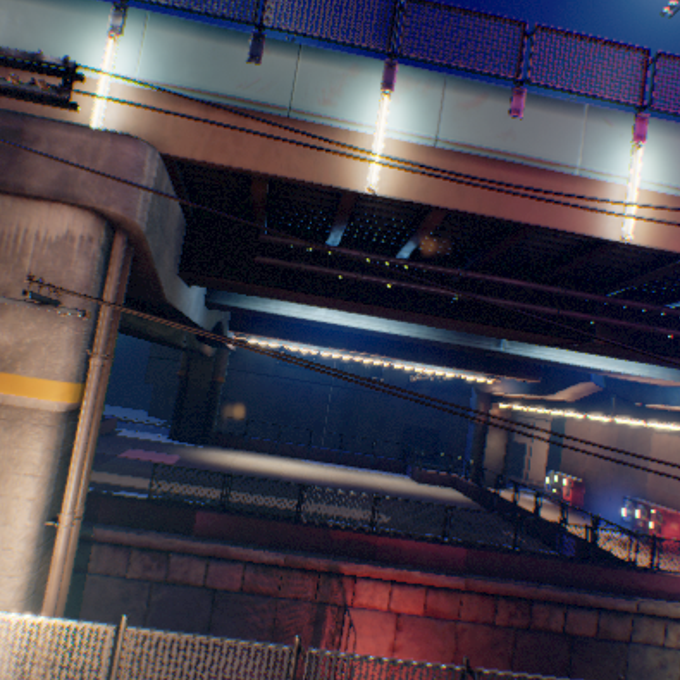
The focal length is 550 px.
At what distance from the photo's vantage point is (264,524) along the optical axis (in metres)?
17.9

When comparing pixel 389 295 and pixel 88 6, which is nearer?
pixel 88 6

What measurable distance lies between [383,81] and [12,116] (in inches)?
252

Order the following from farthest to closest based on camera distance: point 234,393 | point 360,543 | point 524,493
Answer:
point 234,393 → point 524,493 → point 360,543

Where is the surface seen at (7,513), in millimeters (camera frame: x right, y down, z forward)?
(-5209, 2714, 8413)

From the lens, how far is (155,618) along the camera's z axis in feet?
56.1

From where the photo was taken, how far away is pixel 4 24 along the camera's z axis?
9.51 m

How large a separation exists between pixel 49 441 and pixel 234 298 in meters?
10.4

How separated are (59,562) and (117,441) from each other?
26797mm

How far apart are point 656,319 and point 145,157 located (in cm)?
1293

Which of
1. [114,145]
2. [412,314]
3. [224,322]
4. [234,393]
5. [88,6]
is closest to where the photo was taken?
[114,145]

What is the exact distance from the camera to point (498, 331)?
48.4ft

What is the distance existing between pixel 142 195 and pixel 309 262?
5.06 metres

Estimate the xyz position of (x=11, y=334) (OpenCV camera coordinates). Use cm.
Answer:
(-522, -9, 853)

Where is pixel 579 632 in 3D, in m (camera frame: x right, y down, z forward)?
(8.01, 9.85, 18.86)

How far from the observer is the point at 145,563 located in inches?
674

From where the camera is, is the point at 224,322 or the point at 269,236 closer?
the point at 269,236

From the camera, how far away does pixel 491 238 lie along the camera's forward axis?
40.3ft

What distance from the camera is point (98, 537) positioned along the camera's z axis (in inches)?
663

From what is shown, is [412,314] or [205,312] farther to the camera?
[205,312]

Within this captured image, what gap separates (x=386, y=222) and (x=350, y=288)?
201 centimetres

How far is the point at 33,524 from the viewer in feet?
28.0

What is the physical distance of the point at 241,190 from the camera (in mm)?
11549
